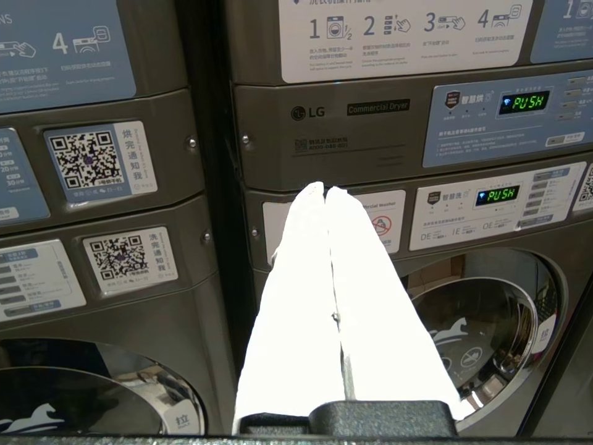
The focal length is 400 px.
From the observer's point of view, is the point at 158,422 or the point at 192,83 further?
the point at 158,422

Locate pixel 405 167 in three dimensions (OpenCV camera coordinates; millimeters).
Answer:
(140, -71, 526)

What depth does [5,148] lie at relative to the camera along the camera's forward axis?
0.397 meters

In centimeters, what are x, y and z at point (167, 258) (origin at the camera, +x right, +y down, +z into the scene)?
(-16.9, 4.7, 52.6)

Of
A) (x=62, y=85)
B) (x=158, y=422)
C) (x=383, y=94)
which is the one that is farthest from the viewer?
(x=158, y=422)

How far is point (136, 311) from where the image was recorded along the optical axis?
0.554 meters

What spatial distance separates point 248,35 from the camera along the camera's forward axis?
1.368ft

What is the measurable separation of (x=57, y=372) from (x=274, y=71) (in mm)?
531

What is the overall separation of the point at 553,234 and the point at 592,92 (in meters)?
0.239

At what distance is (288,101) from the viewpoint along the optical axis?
0.451 meters

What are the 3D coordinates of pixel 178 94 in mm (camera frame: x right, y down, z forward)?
(-130, -141, 444)

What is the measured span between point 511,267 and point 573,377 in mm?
495

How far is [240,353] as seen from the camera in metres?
0.723

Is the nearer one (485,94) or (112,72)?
(112,72)

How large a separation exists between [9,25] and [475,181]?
559 millimetres

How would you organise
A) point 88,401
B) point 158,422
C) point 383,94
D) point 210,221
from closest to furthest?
point 383,94, point 210,221, point 88,401, point 158,422

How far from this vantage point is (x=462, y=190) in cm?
56.9

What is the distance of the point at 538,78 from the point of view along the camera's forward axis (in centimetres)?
50.5

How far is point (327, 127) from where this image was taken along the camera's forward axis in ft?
1.563

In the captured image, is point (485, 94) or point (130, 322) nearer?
point (485, 94)

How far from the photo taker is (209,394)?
698 millimetres

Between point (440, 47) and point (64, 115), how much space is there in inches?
15.99

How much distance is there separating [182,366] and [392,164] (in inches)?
17.60
